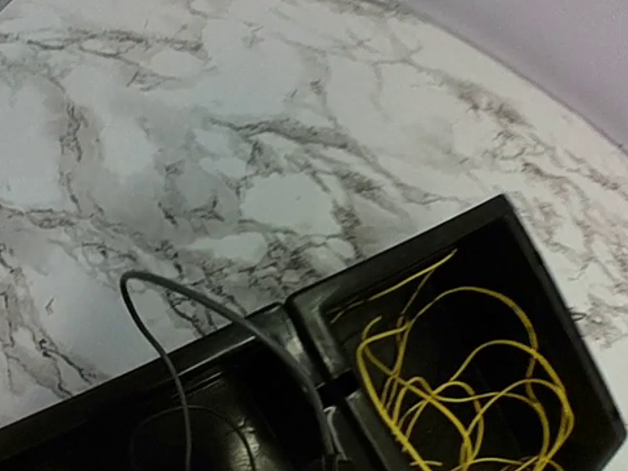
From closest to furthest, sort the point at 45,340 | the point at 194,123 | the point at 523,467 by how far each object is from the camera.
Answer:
the point at 45,340 < the point at 523,467 < the point at 194,123

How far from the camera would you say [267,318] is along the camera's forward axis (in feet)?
0.462

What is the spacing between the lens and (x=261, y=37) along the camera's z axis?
0.300 metres

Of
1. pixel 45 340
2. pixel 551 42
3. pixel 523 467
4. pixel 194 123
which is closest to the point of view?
pixel 45 340

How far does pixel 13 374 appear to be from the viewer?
0.171m

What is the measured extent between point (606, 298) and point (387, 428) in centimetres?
27.2

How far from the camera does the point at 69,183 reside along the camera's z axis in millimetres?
217

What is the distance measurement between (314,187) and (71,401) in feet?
0.599

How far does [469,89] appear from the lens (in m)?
0.347

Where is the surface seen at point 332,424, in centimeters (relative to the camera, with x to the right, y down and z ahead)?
(0.6, 6.0, 13.3)

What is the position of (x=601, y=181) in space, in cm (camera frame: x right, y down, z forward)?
(27.7, -5.5, 36.4)

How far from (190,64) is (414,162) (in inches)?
6.47

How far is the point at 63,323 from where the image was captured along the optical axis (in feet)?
0.620

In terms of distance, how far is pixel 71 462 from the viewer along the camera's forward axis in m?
0.160

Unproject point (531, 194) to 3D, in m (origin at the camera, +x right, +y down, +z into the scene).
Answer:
(0.171, -0.033, 0.319)

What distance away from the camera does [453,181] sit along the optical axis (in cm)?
29.7

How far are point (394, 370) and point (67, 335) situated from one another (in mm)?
166

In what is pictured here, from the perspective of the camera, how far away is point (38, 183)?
0.693ft

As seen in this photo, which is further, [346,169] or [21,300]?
[346,169]

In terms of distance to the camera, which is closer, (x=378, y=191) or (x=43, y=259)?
(x=43, y=259)

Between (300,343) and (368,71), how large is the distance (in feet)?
0.792

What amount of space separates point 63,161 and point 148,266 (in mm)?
82

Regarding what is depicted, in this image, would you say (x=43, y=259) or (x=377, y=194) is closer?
(x=43, y=259)
